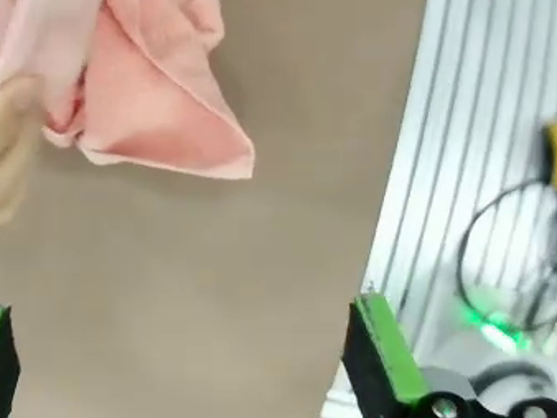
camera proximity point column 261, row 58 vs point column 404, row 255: point column 261, row 58
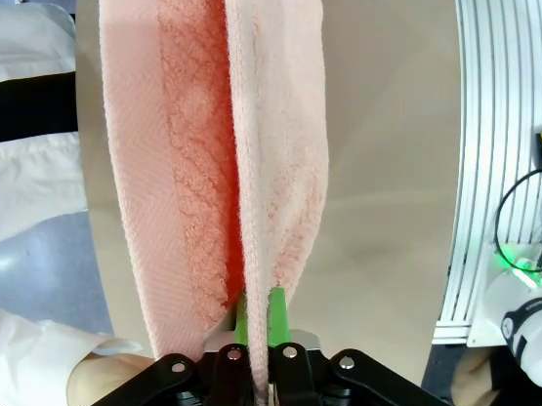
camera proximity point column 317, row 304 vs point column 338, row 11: point column 338, row 11
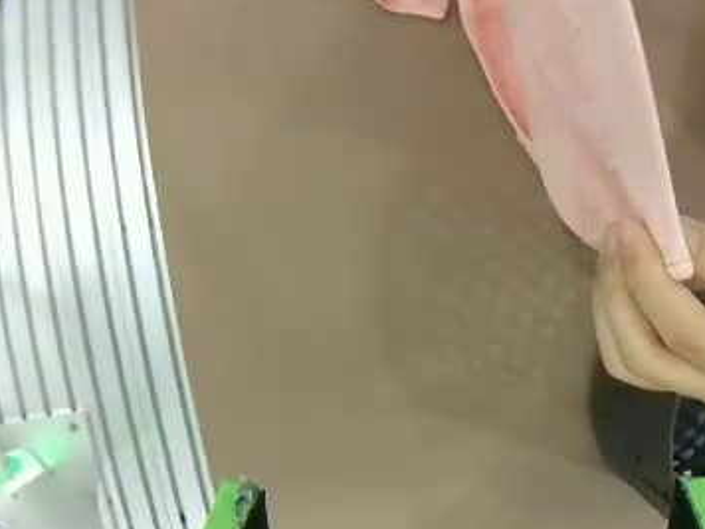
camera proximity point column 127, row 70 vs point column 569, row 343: point column 569, row 343
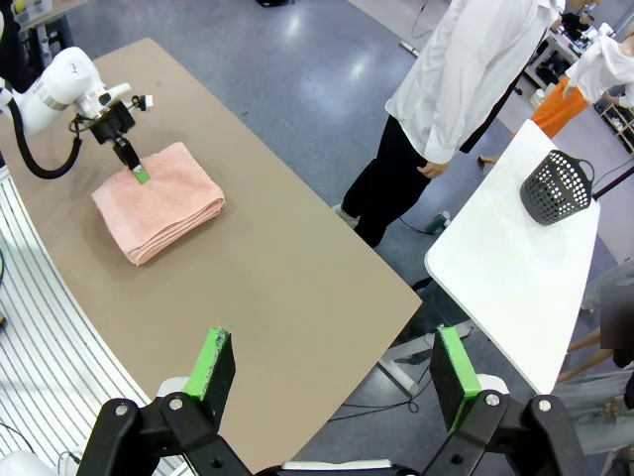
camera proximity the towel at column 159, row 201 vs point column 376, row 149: towel at column 159, row 201
